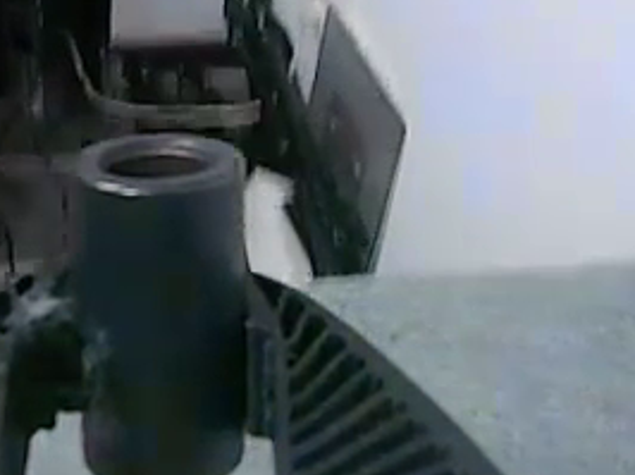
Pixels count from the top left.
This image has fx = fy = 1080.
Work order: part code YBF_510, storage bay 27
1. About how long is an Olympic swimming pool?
50 metres
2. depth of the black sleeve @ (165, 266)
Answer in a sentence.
The camera sees the black sleeve @ (165, 266) at a depth of 115 mm.
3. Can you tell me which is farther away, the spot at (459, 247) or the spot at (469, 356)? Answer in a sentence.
Of the spot at (459, 247) and the spot at (469, 356), the more distant from the viewpoint is the spot at (459, 247).
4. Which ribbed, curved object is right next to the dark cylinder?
A black gripper finger
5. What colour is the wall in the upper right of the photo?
White
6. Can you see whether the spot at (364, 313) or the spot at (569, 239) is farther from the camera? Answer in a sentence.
Of the spot at (364, 313) and the spot at (569, 239), the one farther from the camera is the spot at (569, 239).
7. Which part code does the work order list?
YBF_510
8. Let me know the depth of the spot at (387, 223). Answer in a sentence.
The depth of the spot at (387, 223) is 1229 mm.
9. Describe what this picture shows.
A dark hollow cylinder is held by a ribbed black gripper above a pale grey surface, with a white wall and a cluttered, dim room behind.
